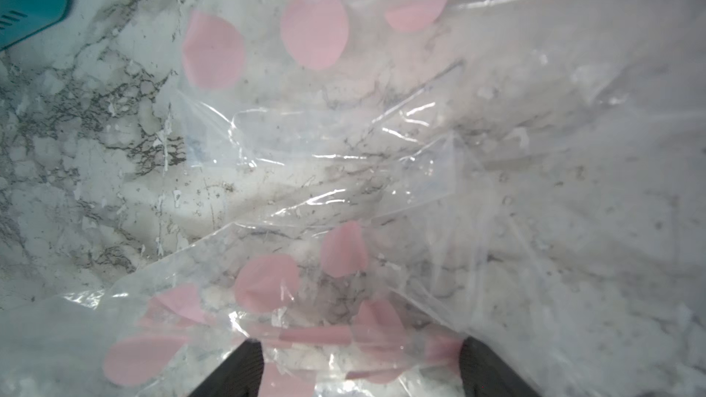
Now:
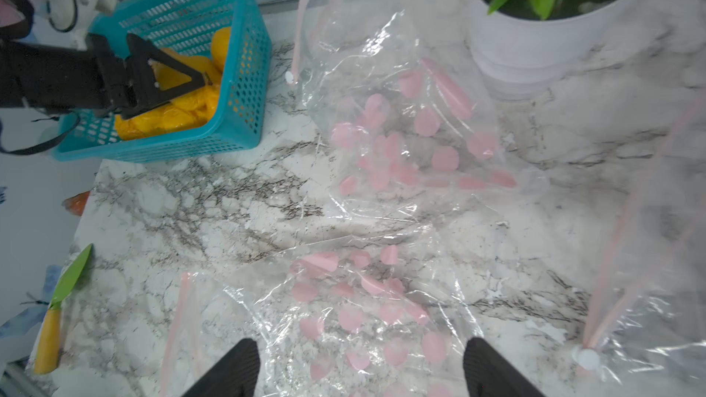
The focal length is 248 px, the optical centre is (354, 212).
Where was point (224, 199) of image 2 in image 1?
[37, 141]
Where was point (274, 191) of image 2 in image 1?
[112, 113]
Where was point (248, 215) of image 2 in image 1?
[76, 172]
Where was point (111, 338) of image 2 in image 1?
out of view
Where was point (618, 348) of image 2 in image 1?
out of view
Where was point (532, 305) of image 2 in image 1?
out of view
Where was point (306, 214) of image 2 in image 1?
[174, 160]
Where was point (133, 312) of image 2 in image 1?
out of view
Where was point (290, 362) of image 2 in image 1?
out of view
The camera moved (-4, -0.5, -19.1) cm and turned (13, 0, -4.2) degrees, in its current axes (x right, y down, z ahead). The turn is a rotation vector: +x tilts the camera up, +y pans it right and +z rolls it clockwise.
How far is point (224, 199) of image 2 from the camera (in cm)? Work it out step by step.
In image 1: (37, 141)
Lens distortion: small
Without the rotation = (37, 141) rotated by (-13, 0, 4.2) degrees = (56, 177)
Shift in x = 56 - 224 = -168 px
Pixels from centre = 56 - 354 = -298 px
Depth = (focal length · move right - pixels from centre · move ahead) / shift = (248 · (-4) - (-298) · (-19.1)) / (-168) = (-992 - 5691.8) / (-168) = -6683.8 / (-168) = 39.8 cm
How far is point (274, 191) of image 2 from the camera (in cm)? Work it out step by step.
In image 1: (112, 113)
Lens distortion: small
Without the rotation = (112, 113) rotated by (-13, 0, 4.2) degrees = (134, 158)
Shift in x = 134 - 274 = -140 px
Pixels from centre = 134 - 354 = -220 px
Depth = (focal length · move right - pixels from centre · move ahead) / shift = (248 · (-4) - (-220) · (-19.1)) / (-140) = (-992 - 4202) / (-140) = -5194 / (-140) = 37.1 cm
